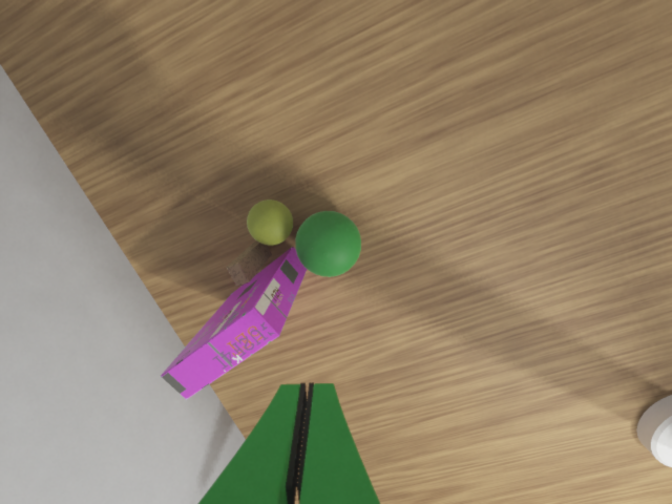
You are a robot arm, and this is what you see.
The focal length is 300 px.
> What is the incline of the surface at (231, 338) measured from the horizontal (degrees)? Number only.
0
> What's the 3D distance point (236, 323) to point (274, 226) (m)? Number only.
0.094
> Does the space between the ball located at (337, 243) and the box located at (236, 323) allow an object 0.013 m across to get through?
no
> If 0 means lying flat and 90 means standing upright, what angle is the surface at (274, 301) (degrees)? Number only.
90
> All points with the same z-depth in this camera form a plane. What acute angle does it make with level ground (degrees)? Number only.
19
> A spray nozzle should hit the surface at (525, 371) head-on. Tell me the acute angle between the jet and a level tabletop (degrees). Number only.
90
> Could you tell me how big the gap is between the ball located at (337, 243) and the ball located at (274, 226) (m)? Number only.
0.007
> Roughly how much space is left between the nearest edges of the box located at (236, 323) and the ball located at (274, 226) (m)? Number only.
0.012
